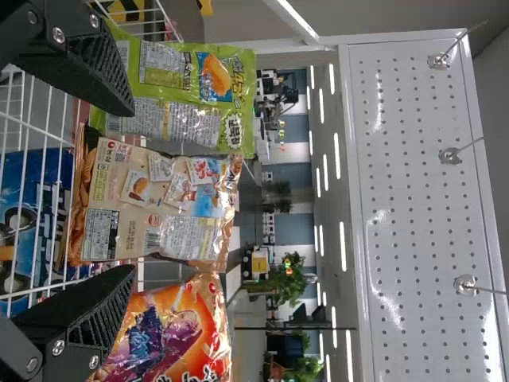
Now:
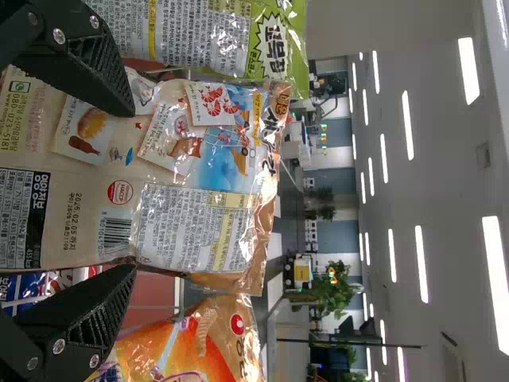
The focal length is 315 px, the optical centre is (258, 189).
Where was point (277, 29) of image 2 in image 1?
[235, 120]
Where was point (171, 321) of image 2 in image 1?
[178, 285]
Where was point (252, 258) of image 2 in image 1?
[220, 252]
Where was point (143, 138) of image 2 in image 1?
[166, 192]
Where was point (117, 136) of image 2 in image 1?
[153, 192]
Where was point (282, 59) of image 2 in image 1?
[238, 136]
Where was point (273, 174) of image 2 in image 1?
[232, 205]
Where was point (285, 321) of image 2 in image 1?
[242, 311]
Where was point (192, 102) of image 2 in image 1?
[190, 172]
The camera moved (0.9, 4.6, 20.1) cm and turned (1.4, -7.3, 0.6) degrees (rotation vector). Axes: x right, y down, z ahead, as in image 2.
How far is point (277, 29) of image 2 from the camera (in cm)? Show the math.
In image 1: (235, 120)
Lens distortion: small
Without the rotation = (235, 120) rotated by (-1.4, 7.3, -0.6) degrees = (275, 128)
Shift in y = 128 - 29 = 99 px
Pixels from centre = 128 - 189 = -61 px
Depth = (focal length × move down - pixels from centre × move ahead) / shift = (315 × 4.6 - (-61) × 20.1) / 99 = (1449 - (-1226.1)) / 99 = 2675.1 / 99 = 27.0 cm
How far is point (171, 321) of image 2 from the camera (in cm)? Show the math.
In image 1: (178, 285)
Lens distortion: small
Without the rotation = (178, 285) rotated by (-1.4, 7.3, -0.6) degrees = (220, 292)
Shift in x = 220 - 171 = 49 px
Pixels from centre = 220 - 258 = -38 px
Depth = (focal length × move right - pixels from centre × move ahead) / shift = (315 × 0.9 - (-38) × 20.1) / 49 = (283.5 - (-763.8)) / 49 = 1047.3 / 49 = 21.4 cm
